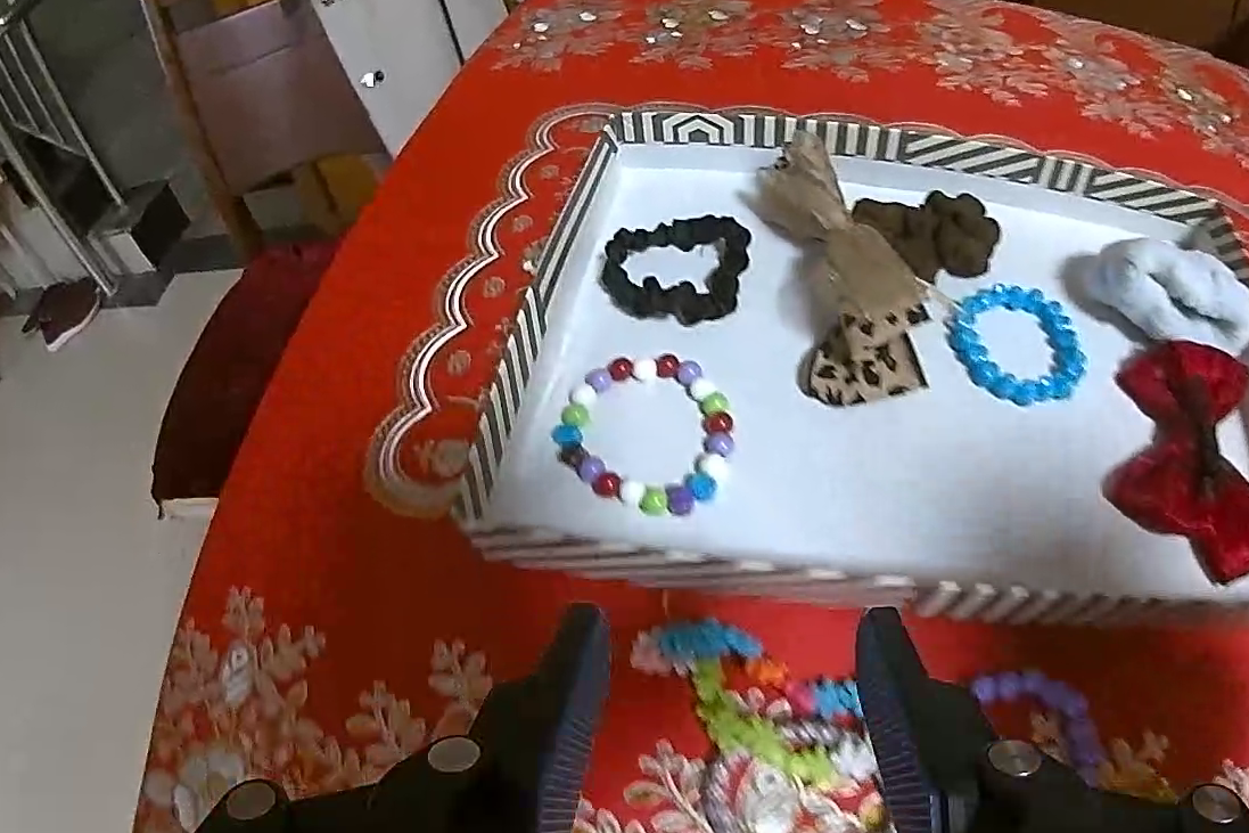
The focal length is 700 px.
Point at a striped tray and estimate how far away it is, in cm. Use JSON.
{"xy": [943, 498], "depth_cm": 25.1}
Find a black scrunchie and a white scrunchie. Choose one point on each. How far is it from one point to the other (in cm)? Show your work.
Black scrunchie: at (652, 297), depth ≈ 28.0 cm
White scrunchie: at (1171, 292), depth ≈ 26.6 cm
Gap across the image ≈ 23.1 cm
Depth gap = 28.0 - 26.6 = 1.4 cm
Total distance = √(gap across the image² + depth gap²) = √(23.1² + 1.4²) = 23.1 cm
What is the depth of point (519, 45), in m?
0.445
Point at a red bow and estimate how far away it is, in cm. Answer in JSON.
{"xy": [1183, 488], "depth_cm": 23.7}
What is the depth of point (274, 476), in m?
0.262
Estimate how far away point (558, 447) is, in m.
0.263
